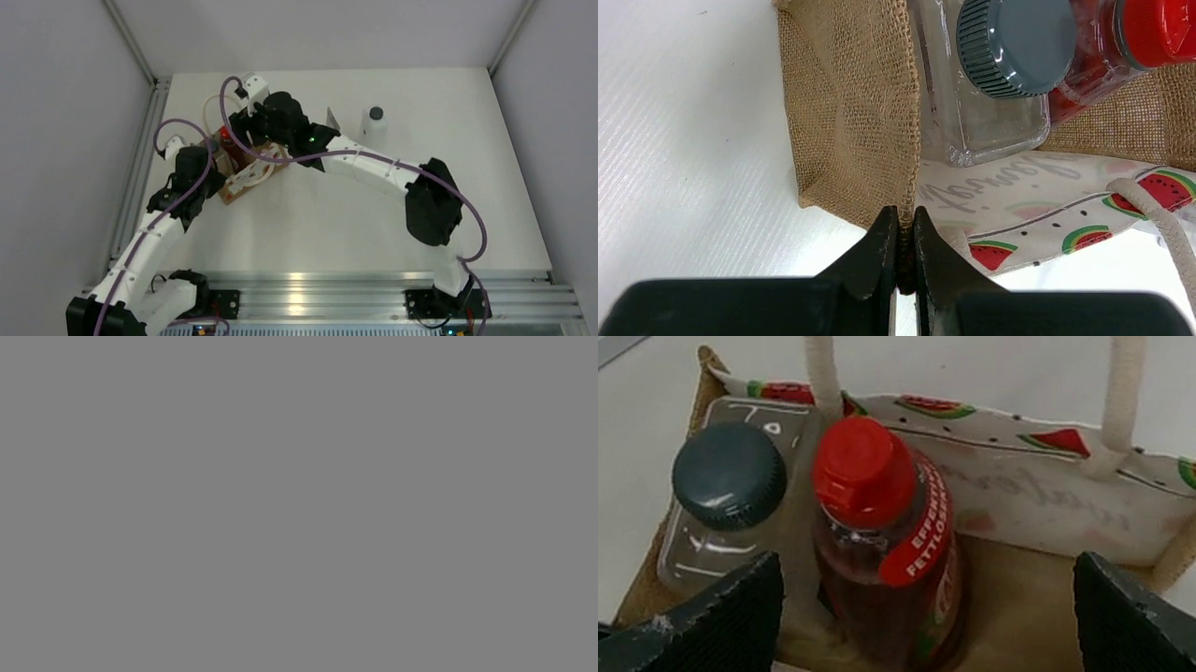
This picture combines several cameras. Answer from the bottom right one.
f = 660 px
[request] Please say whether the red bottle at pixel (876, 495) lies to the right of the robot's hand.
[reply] no
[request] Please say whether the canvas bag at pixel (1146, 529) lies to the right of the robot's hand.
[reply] yes
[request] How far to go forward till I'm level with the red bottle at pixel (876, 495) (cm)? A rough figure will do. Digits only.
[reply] 4
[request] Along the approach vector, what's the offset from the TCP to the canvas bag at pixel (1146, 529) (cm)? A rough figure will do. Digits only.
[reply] 9
